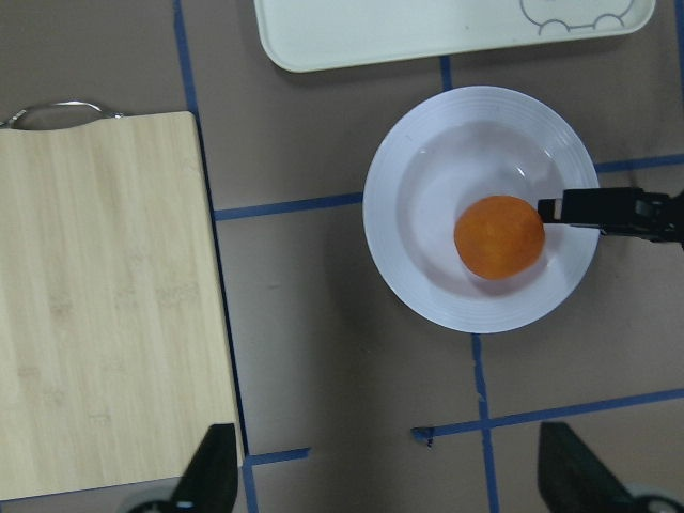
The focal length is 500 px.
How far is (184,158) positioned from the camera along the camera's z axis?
448mm

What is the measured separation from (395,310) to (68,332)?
304mm

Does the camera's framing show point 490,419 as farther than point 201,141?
Yes

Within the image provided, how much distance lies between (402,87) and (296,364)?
28.6cm

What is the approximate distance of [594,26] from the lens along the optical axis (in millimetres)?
483

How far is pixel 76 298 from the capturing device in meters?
0.448

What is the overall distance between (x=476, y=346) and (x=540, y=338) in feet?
0.219

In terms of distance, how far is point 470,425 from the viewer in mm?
500

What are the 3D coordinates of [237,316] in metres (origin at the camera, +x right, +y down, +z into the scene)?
(-0.102, 0.056, 0.473)

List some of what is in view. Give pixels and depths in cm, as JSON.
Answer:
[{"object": "plate", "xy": [428, 160], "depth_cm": 46.3}]

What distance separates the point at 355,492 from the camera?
49.3 centimetres

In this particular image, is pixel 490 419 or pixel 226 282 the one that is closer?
pixel 226 282

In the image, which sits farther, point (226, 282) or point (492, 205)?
point (226, 282)

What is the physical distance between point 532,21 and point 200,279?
401 mm

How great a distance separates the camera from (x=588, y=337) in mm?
505

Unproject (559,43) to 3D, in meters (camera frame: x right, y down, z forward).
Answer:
(0.209, -0.210, 0.483)

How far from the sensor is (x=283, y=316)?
477 millimetres

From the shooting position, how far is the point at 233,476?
144mm
